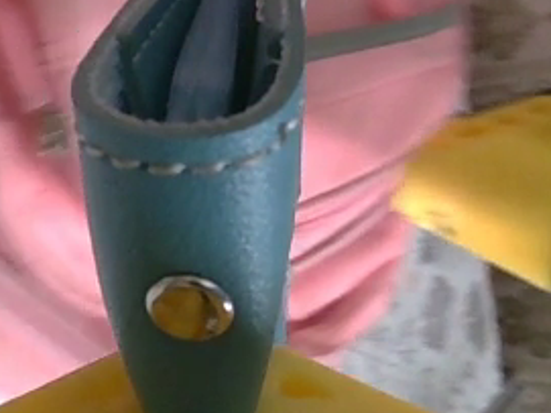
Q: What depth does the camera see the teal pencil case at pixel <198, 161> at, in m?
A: 0.056
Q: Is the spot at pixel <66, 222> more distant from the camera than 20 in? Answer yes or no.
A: No
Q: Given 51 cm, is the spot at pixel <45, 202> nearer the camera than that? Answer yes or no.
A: Yes
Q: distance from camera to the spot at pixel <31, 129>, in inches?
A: 8.4
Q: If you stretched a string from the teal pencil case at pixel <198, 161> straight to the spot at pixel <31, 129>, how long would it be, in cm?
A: 17.2
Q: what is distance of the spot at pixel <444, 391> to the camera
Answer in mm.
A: 647
